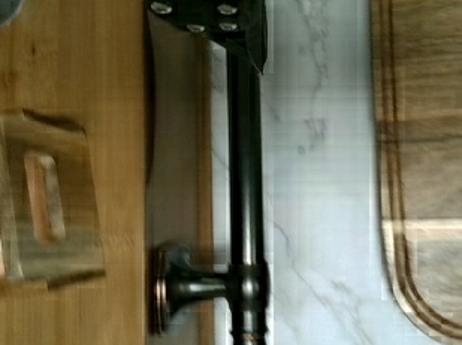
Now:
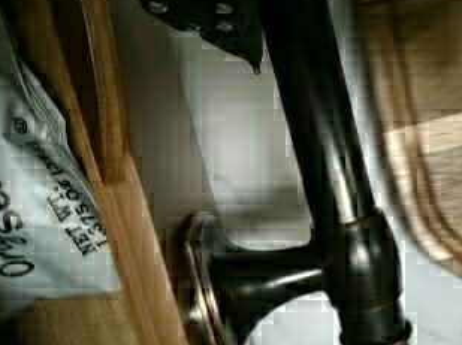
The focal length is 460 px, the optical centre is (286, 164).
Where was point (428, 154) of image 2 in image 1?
[409, 241]
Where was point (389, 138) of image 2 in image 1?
[385, 225]
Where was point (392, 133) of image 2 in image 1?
[387, 223]
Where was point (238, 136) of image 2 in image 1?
[292, 206]
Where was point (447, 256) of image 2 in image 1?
[412, 311]
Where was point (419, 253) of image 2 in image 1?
[397, 308]
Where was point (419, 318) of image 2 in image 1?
out of view
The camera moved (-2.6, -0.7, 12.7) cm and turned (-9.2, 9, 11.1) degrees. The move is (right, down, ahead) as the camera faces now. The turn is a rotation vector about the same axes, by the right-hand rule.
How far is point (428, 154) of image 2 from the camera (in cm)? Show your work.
Match in image 1: (409, 241)
Lens distortion: small
Without the rotation = (409, 241) rotated by (9.2, -9, -11.1) degrees = (338, 148)
Disparity in x = 338 - 428 = -90 px
Pixels from centre = 338 - 286 = 52 px
Depth = (focal length · move right - pixels from centre · move ahead) / disparity = (460 · (-2.6) - 52 · 12.7) / (-90) = (-1196 - 660.4) / (-90) = -1856.4 / (-90) = 20.6 cm
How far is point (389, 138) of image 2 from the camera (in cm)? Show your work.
Match in image 1: (385, 225)
Lens distortion: small
Without the rotation = (385, 225) rotated by (9.2, -9, -11.1) degrees = (314, 138)
Disparity in x = 314 - 389 = -75 px
Pixels from centre = 314 - 286 = 28 px
Depth = (focal length · move right - pixels from centre · move ahead) / disparity = (460 · (-2.6) - 28 · 12.7) / (-75) = (-1196 - 355.6) / (-75) = -1551.6 / (-75) = 20.7 cm
